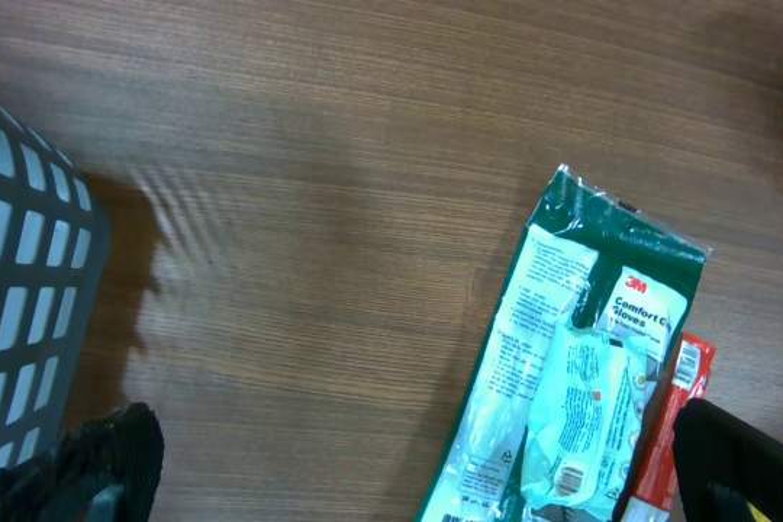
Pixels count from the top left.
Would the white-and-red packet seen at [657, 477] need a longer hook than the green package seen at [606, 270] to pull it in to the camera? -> No
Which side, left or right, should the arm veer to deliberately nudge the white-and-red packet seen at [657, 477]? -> Right
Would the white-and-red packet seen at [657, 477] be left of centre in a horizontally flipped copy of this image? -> Yes
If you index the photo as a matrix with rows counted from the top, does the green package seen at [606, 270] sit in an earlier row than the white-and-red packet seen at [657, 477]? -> Yes
